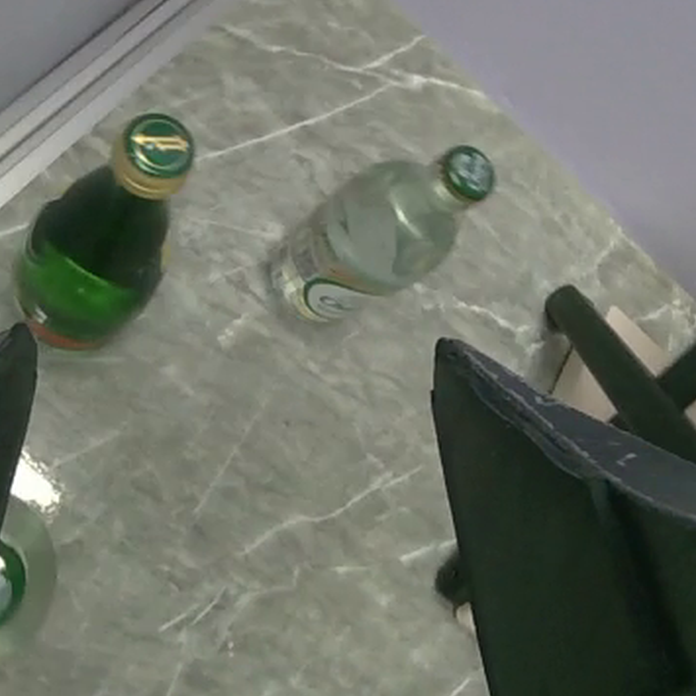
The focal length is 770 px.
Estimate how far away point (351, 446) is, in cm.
46.5
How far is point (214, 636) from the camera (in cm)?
39.9
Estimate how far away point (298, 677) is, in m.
0.41
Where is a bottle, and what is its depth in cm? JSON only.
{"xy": [385, 228], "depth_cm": 37.6}
